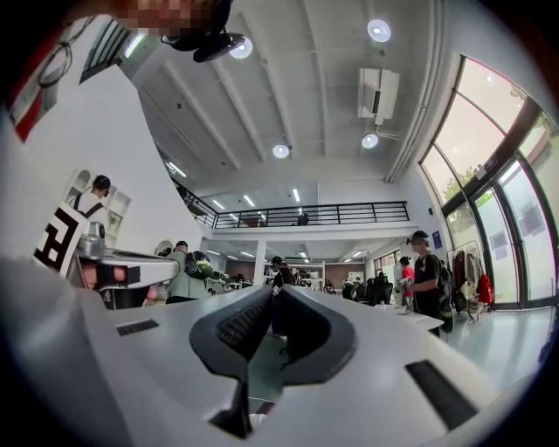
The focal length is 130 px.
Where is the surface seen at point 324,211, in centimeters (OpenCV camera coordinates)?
(177.7, -39.6, 508.1)

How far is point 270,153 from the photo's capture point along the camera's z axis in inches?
226.87

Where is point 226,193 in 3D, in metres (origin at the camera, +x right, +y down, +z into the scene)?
(-2.834, -1.513, 6.689)

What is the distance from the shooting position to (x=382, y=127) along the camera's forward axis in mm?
3385

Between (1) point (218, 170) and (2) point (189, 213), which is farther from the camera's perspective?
(1) point (218, 170)

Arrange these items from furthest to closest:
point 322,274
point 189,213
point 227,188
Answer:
point 227,188 → point 322,274 → point 189,213

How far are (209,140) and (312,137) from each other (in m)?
4.48

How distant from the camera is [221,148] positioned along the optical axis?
536.5 centimetres

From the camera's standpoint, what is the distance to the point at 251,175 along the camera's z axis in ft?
21.02

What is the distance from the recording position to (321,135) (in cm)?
461.5

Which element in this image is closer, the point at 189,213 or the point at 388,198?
the point at 189,213

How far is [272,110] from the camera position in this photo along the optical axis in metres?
3.94

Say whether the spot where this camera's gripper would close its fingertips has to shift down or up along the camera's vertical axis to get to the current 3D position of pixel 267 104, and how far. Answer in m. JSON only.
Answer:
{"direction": "up", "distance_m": 4.198}

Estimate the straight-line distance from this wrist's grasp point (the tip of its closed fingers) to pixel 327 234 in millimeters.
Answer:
4632

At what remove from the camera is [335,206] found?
16.068ft

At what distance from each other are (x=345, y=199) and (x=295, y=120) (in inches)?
143.17

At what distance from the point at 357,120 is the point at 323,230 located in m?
4.24

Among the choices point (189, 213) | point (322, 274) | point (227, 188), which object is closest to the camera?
point (189, 213)

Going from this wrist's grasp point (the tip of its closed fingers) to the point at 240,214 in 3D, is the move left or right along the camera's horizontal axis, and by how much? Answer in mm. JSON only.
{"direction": "left", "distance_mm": 1824}

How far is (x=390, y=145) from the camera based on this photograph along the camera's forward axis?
158.41 inches

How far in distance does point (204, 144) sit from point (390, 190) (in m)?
8.41

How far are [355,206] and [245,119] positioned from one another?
5.31 meters

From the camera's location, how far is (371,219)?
14.457 ft

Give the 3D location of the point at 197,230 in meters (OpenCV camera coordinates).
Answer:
(-2.179, 0.224, 3.184)

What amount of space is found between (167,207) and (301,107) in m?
5.07

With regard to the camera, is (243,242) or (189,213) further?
(243,242)

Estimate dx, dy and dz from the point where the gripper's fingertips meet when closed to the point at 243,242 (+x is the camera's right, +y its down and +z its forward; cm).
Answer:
(-158.5, 84.8, 550.1)
